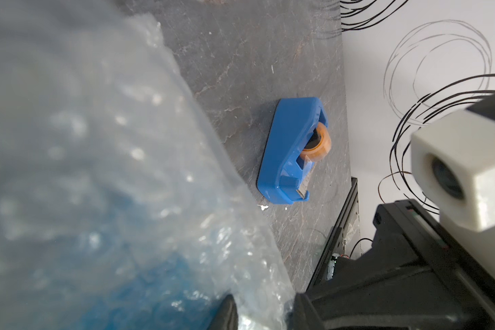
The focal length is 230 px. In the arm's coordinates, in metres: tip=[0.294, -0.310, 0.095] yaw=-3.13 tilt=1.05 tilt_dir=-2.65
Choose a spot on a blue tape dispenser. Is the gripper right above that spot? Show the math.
Blue tape dispenser: pixel (289, 151)
Spot straight below the gripper: (144, 252)
Gap right in the image ≈ 0.144 m
Gap up in the image ≈ 0.061 m
Image right, in the arm's axes = (cos(yaw), sin(yaw)) = (cos(-3.13), sin(-3.13)) = (-1.000, -0.012)
Image up, in the arm's axes = (-sin(yaw), cos(yaw)) = (0.012, -1.000)
Move = gap right · image right + gap up · image up = 0.144 · (-1.000, -0.012) + 0.061 · (0.012, -1.000) = (-0.143, -0.063) m
Goal = tip + move = (0.294, -0.310) + (-0.143, -0.063) = (0.151, -0.373) m
Length of the move = √((-0.143)² + (-0.063)²) = 0.156 m
Lined up (within 0.02 m)? 0.156 ≥ 0.02, so no
